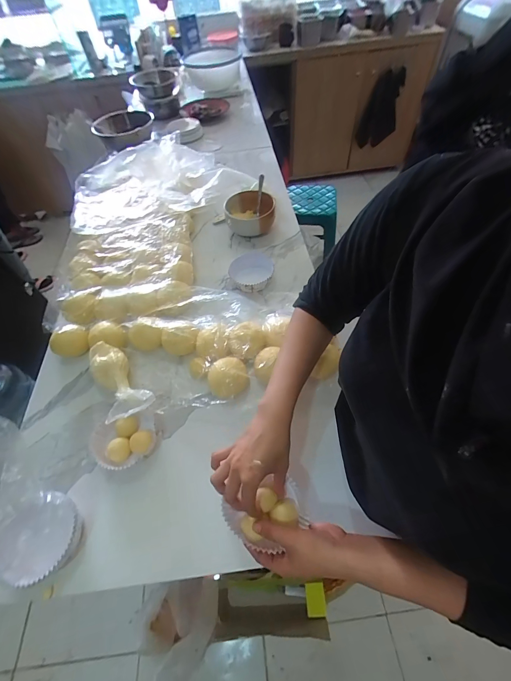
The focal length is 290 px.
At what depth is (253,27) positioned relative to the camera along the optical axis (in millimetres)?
1395

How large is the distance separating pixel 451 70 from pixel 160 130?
3.268 ft

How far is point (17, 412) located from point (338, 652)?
1552 millimetres

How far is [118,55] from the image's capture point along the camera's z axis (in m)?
1.75

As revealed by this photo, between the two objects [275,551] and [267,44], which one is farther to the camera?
[267,44]

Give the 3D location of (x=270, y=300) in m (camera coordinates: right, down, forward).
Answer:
(0.032, -0.085, 0.623)

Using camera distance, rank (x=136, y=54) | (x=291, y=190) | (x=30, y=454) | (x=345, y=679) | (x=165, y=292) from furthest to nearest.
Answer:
(x=136, y=54)
(x=291, y=190)
(x=345, y=679)
(x=165, y=292)
(x=30, y=454)

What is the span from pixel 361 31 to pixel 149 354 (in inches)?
79.43

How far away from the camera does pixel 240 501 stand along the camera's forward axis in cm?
36.9

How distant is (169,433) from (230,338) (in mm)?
194

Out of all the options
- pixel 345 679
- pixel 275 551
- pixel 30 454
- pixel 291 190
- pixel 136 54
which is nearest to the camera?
pixel 275 551

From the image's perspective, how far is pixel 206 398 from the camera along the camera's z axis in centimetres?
49.0

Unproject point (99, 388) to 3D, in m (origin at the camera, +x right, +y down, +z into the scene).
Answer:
(-0.291, 0.090, 0.541)

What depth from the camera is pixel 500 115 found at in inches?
24.20

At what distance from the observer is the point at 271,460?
34.2cm

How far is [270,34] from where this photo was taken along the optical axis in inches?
58.35

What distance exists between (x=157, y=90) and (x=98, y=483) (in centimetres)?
137.1

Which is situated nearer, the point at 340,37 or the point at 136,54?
the point at 340,37

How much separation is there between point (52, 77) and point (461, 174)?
2156 mm

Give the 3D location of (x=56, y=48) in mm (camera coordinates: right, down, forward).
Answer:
(-1058, -1554, 1544)

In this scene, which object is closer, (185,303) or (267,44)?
(185,303)

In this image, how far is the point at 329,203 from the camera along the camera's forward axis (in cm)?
140.7

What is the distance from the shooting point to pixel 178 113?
1.19 meters
